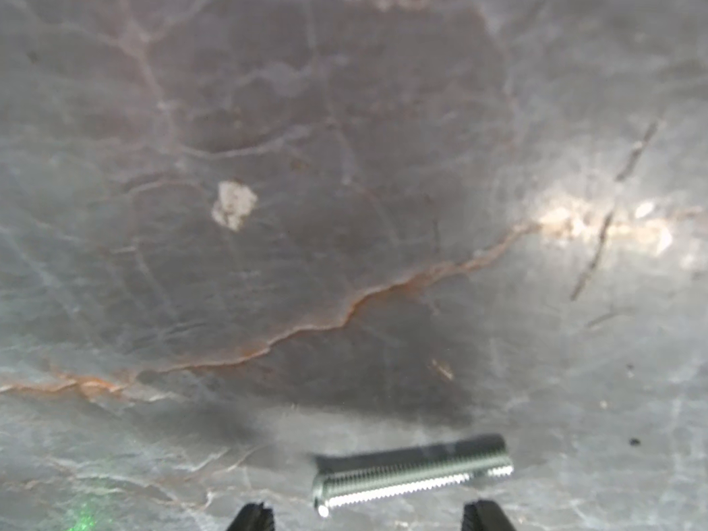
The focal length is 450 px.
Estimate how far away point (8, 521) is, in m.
0.125
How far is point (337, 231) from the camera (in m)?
0.066
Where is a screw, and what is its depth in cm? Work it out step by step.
Position in the image: (451, 463)
Opposite edges: (312, 495), (506, 450)
Apparent size = sqrt((506 - 312)^2 + (495 - 450)^2) = 199 px
True size: about 4.3 cm
Distance = focal length * true size / apparent size = 450 * 4.3 / 199 = 9.7 cm
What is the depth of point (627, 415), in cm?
8.4
